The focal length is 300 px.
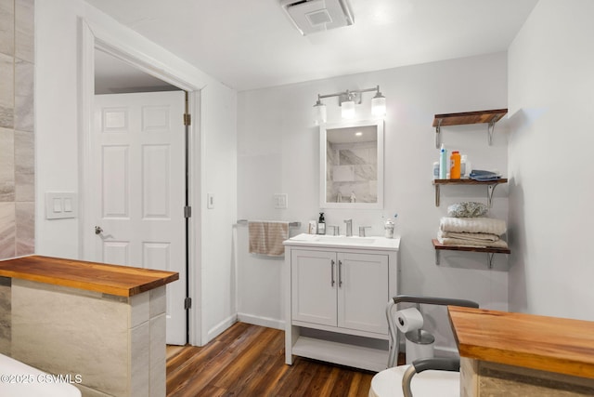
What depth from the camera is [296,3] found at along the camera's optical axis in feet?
4.92

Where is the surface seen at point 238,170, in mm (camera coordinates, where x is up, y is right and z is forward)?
(267, -565, 2834)

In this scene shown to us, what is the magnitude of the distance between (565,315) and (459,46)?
1660mm

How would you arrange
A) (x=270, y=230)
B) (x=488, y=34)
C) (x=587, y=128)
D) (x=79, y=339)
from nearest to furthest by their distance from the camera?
(x=79, y=339) < (x=587, y=128) < (x=488, y=34) < (x=270, y=230)

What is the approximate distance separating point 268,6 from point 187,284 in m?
2.02

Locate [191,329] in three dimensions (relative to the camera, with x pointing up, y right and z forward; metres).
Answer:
(-1.05, -0.85, 2.37)

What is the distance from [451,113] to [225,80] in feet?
5.97

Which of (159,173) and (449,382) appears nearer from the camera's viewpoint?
(449,382)

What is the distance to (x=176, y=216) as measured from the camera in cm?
234

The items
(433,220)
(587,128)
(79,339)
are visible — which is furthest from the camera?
(433,220)

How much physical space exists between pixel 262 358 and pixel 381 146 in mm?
1841

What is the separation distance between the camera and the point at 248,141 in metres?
2.79

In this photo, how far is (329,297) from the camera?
6.70ft

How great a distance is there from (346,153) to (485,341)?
195cm

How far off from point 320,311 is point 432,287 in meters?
0.85

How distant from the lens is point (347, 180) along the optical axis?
7.97 feet

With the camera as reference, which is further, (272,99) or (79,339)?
(272,99)

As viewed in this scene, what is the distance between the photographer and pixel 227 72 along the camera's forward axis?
2408 millimetres

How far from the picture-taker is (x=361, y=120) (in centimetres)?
237

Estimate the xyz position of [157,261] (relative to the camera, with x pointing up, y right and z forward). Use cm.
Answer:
(-50, -111, 236)

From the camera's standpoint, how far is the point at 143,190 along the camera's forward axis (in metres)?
2.36

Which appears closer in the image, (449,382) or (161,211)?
(449,382)

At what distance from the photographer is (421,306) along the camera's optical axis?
7.29 feet
